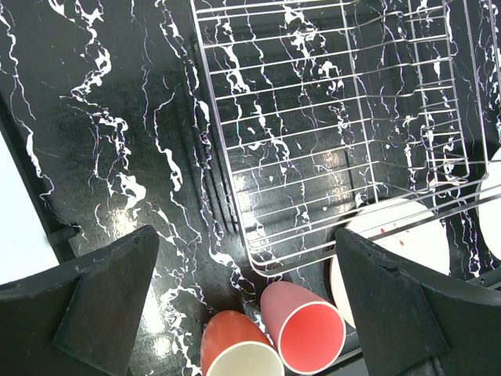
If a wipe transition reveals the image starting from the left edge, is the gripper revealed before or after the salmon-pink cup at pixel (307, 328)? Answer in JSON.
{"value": "before"}
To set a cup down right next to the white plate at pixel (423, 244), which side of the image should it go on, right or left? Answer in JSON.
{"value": "right"}
